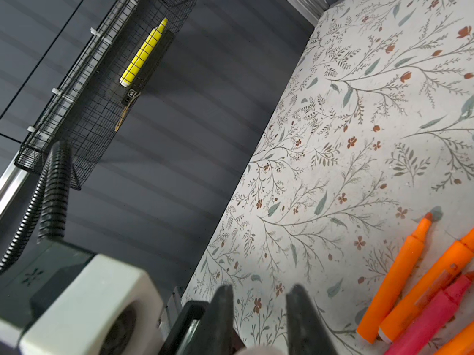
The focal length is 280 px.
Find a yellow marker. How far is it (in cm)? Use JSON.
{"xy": [144, 52], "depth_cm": 45.3}
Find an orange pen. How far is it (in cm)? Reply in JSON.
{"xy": [412, 249], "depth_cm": 24.7}
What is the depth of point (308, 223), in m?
0.390
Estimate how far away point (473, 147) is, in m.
0.259
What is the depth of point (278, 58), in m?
0.726
